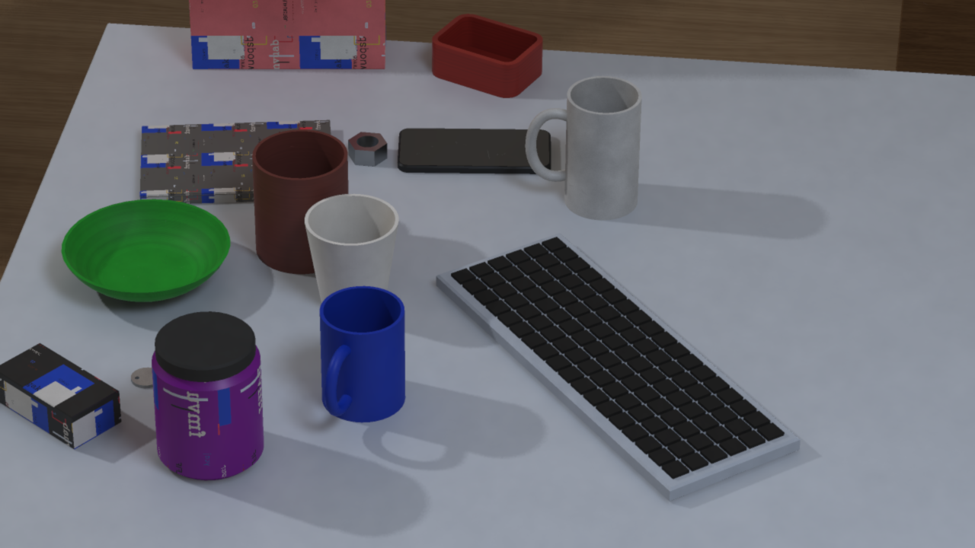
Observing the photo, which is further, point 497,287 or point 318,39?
point 318,39

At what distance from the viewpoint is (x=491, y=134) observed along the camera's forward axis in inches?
117.26

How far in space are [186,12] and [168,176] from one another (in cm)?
164.0

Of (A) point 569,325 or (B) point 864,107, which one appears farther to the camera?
(B) point 864,107

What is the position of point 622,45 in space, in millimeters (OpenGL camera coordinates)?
(190, 322, -4450)

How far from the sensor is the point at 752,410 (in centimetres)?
260.8

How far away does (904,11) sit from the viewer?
12.718 ft

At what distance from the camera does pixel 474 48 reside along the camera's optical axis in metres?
3.121

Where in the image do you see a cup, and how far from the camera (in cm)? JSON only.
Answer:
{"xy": [351, 241], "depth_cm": 277.1}

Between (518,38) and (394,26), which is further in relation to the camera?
(394,26)

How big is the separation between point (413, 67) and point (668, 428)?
640mm

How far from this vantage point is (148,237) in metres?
2.828

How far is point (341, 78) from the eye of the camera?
3.078 meters

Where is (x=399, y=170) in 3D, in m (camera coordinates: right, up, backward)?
(-0.082, 0.097, -2.941)

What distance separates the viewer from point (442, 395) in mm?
2651

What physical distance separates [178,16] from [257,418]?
2039 millimetres

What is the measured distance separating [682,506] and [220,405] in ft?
1.237

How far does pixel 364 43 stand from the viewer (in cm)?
307.5
